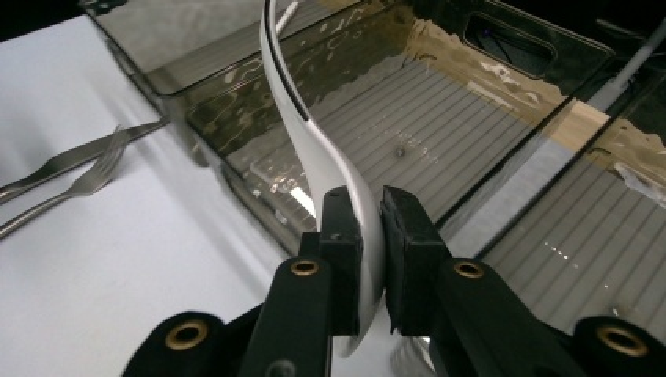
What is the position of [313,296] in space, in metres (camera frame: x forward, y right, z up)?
(0.061, -0.003, -0.019)

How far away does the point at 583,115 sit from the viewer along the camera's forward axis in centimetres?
26.5

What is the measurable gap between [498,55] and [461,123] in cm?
7.3

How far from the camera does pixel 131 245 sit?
0.789 feet

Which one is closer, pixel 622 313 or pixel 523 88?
pixel 622 313

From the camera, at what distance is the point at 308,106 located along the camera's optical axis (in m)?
0.298

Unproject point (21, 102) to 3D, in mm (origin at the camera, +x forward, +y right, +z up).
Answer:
(325, -298, 82)

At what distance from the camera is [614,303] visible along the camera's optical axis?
21.4cm

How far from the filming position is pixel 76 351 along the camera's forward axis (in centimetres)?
20.2

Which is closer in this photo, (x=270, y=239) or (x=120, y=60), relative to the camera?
(x=270, y=239)

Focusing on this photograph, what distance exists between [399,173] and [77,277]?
9.49 inches

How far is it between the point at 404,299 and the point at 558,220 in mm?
227

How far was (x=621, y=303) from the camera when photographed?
0.214 m

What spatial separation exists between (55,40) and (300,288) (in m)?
0.481

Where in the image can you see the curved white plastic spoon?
[303,124]

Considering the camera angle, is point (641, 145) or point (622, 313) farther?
point (641, 145)

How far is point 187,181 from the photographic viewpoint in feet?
0.892

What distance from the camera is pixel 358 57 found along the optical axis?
0.308 metres
